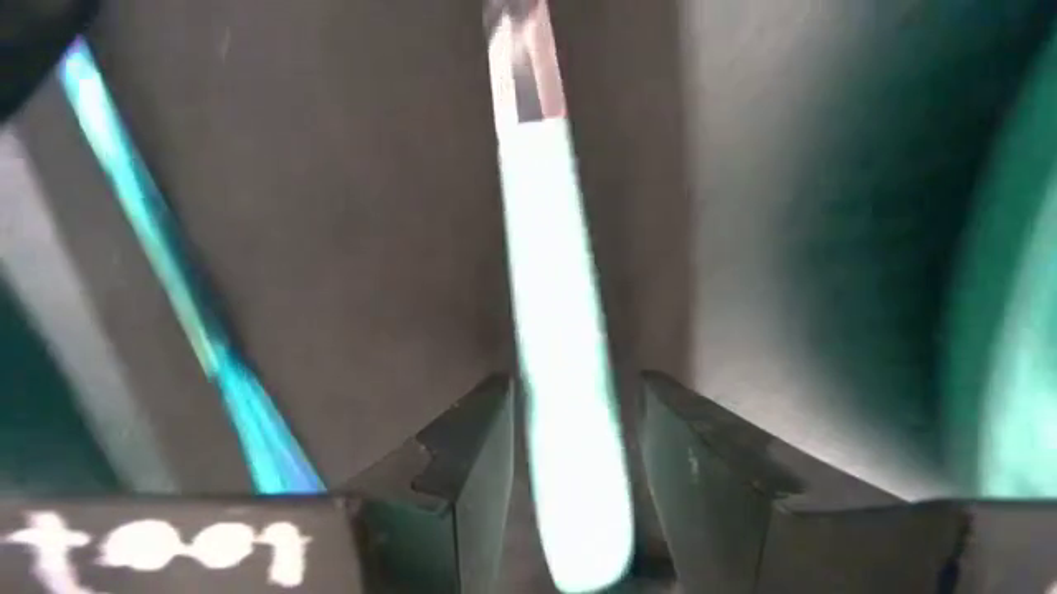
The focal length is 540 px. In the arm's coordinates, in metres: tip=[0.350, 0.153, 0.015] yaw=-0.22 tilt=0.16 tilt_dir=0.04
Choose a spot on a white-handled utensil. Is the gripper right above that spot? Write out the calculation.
White-handled utensil: pixel (554, 345)
Where the gripper would land: (573, 379)
Gap right in the image ≈ -0.005 m
Gap up in the image ≈ 0.008 m
Image right, in the arm's axes = (cos(yaw), sin(yaw)) = (cos(-0.22), sin(-0.22)) = (0.976, -0.218)
Image up, in the arm's axes = (-sin(yaw), cos(yaw)) = (0.218, 0.976)
Move = gap right × image right + gap up × image up = -0.005 × (0.976, -0.218) + 0.008 × (0.218, 0.976) = (-0.003, 0.009) m
New position = tip + move = (0.350, 0.153) + (-0.003, 0.009) = (0.347, 0.162) m
Distance to move = √((-0.003)² + 0.009²) = 0.009 m
Lined up (within 0.02 m)? 0.009 < 0.02, so yes
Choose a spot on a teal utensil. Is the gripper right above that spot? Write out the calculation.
Teal utensil: pixel (172, 271)
Where the gripper would land: (573, 379)
Gap right in the image ≈ -0.081 m
Gap up in the image ≈ 0.025 m
Image right, in the arm's axes = (cos(yaw), sin(yaw)) = (cos(-0.22), sin(-0.22)) = (0.976, -0.218)
Image up, in the arm's axes = (-sin(yaw), cos(yaw)) = (0.218, 0.976)
Move = gap right × image right + gap up × image up = -0.081 × (0.976, -0.218) + 0.025 × (0.218, 0.976) = (-0.074, 0.042) m
New position = tip + move = (0.350, 0.153) + (-0.074, 0.042) = (0.276, 0.195) m
Distance to move = √((-0.074)² + 0.042²) = 0.085 m
Lined up (within 0.02 m)? 0.085 ≥ 0.02, so no
